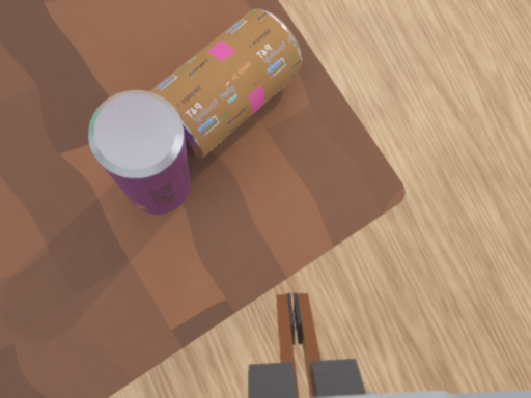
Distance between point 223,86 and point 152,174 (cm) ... 11.6
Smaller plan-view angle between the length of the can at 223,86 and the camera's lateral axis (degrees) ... 45
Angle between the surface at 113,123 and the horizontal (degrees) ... 0
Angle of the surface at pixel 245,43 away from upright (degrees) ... 81
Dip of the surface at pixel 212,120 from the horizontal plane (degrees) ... 43
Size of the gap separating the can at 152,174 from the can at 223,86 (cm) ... 0.7
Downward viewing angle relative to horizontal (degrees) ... 76
